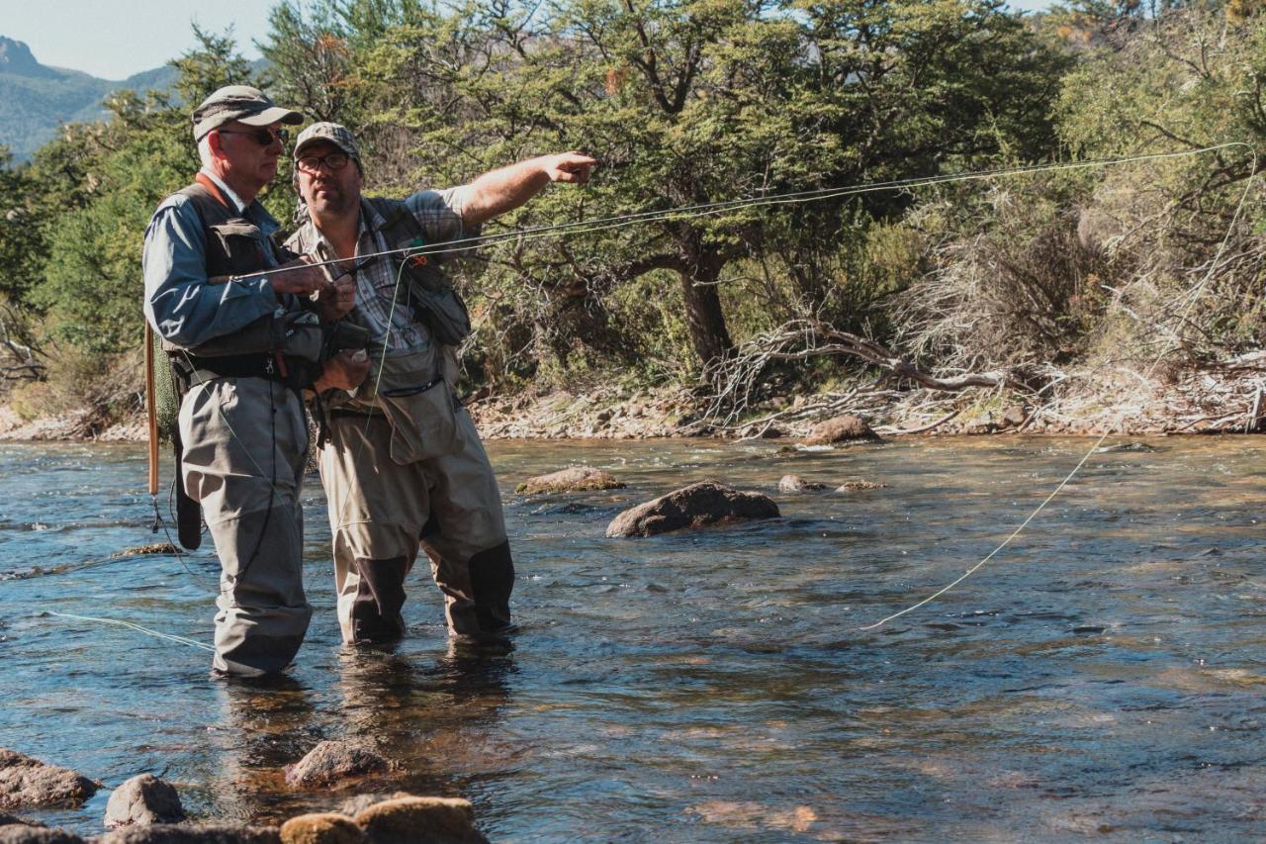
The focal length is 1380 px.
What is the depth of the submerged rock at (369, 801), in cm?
295.7
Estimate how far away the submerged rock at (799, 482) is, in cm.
1020.3
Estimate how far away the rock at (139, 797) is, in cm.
305.5
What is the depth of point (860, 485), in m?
10.008
